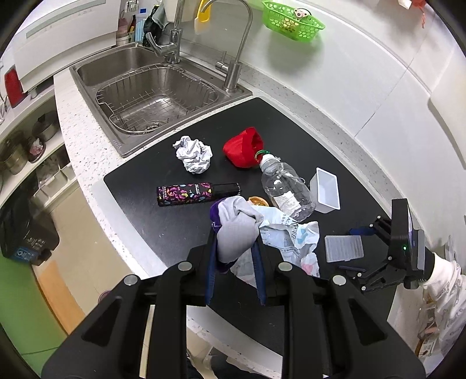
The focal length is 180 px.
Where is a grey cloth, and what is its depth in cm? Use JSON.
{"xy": [238, 232], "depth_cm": 10.1}
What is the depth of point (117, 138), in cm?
28.3
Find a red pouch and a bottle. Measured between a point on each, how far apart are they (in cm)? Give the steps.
Red pouch: pixel (240, 149), depth ≈ 28.3 cm
Bottle: pixel (287, 191), depth ≈ 28.9 cm
Offset across the image ≈ 10.4 cm
Depth offset = 28.9 − 28.3 = 0.6 cm
Distance = √(offset across the image² + depth offset²) = √(10.4² + 0.6²) = 10.4 cm
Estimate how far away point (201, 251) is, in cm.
9.2
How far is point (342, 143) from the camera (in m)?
0.428
